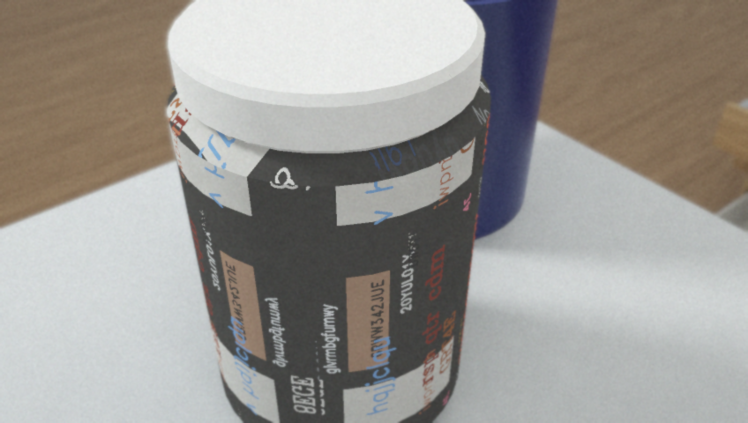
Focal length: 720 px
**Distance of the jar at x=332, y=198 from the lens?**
About 0.159 m

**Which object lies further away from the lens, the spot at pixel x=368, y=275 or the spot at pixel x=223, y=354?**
The spot at pixel x=223, y=354

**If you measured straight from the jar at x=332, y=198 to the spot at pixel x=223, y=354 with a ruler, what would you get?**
About 0.084 m

